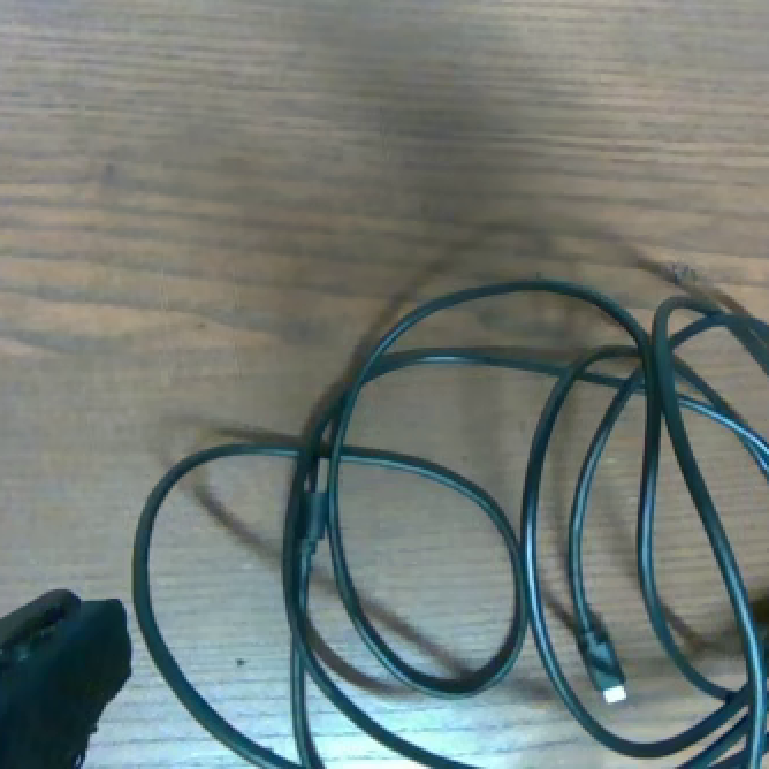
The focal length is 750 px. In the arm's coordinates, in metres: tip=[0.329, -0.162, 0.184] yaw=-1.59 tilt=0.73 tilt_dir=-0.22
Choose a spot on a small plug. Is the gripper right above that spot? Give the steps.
Small plug: pixel (599, 655)
Where the gripper would land: (361, 575)
Offset right in the image ≈ 0.090 m
Offset up in the image ≈ -0.028 m
Image right, in the arm's axes = (cos(yaw), sin(yaw)) = (cos(-1.59), sin(-1.59)) = (-0.019, -1.000)
Image up, in the arm's axes = (-sin(yaw), cos(yaw)) = (1.000, -0.019)
Move = offset right * image right + offset up * image up = 0.090 * (-0.019, -1.000) + (-0.028) * (1.000, -0.019) = (-0.030, -0.089) m
New position = tip + move = (0.329, -0.162) + (-0.030, -0.089) = (0.299, -0.251) m
Distance to move = sqrt((-0.030)^2 + (-0.089)^2) = 0.094 m
Lined up (within 0.02 m)? 0.094 >= 0.02, so no
